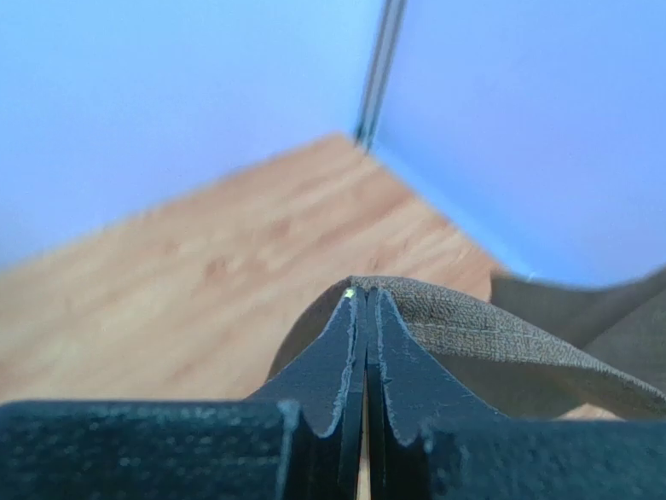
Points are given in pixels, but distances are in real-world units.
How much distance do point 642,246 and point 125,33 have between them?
28.20 inches

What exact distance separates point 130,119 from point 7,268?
0.252 meters

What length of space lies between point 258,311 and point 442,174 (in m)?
0.431

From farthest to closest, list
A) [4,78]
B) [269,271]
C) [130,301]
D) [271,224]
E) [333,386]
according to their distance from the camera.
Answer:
[271,224] → [269,271] → [130,301] → [4,78] → [333,386]

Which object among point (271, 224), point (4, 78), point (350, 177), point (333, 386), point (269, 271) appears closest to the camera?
point (333, 386)

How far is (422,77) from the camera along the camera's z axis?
91.4 cm

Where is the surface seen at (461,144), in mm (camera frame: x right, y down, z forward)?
(218, -177, 915)

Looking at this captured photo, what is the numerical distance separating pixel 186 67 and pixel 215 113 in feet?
0.323

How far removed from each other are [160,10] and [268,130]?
0.290 m

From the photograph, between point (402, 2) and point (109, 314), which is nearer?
point (109, 314)

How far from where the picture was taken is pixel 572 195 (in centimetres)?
79.5

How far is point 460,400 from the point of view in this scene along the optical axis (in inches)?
3.08

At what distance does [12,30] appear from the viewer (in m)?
0.555

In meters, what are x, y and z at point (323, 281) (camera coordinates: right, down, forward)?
(-0.012, 0.044, 0.804)

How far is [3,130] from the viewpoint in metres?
0.618

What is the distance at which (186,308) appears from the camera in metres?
0.741

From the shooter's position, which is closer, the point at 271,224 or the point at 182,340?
the point at 182,340

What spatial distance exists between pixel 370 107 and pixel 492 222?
0.311 m

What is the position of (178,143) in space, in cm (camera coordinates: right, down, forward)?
(-21.8, -15.1, 79.8)

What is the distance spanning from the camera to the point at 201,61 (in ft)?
2.389

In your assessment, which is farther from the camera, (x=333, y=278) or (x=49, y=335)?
(x=333, y=278)

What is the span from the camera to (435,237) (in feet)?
2.930

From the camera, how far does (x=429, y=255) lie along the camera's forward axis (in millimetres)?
865
